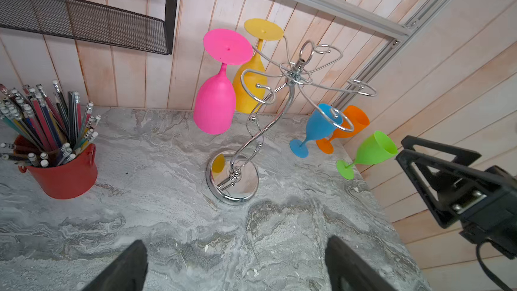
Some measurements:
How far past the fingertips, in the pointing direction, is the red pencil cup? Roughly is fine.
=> That'd be 22 cm.
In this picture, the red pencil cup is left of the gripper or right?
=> Hmm, left.
